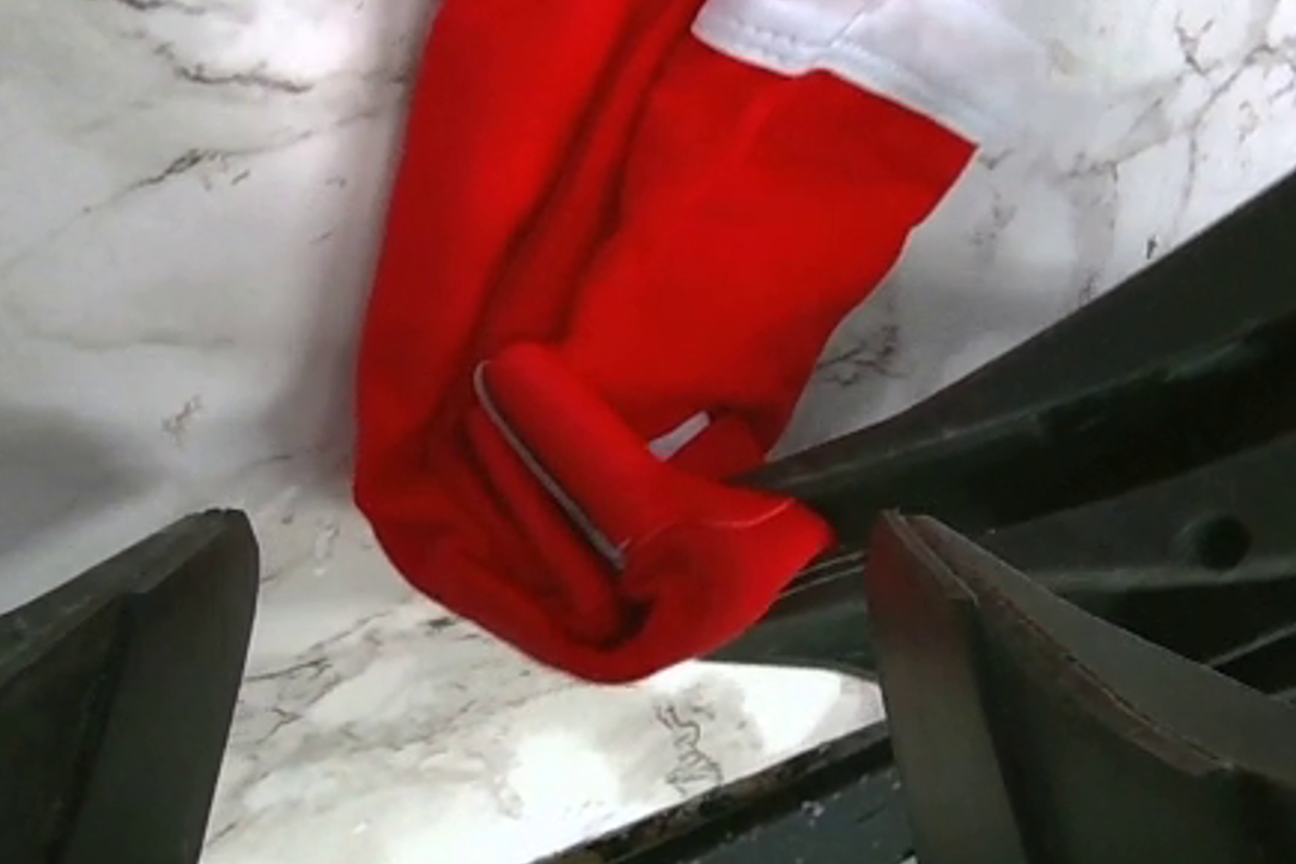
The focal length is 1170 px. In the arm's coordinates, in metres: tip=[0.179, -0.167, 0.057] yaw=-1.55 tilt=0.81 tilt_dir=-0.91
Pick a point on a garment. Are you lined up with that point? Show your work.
Garment: at (716, 58)
Where the gripper would land if lowered vertically: (425, 453)
Offset right in the image ~ 0.047 m
Offset up in the image ~ 0.053 m
Image right, in the arm's axes = (cos(yaw), sin(yaw)) = (cos(-1.55), sin(-1.55)) = (0.021, -1.000)
Image up, in the arm's axes = (-sin(yaw), cos(yaw)) = (1.000, 0.021)
Move = offset right * image right + offset up * image up = 0.047 * (0.021, -1.000) + 0.053 * (1.000, 0.021) = (0.054, -0.046) m
Goal = tip + move = (0.179, -0.167) + (0.054, -0.046) = (0.233, -0.213) m
Length of the move = sqrt(0.054**2 + (-0.046)**2) = 0.071 m
Lined up (within 0.02 m)? 0.071 >= 0.02, so no
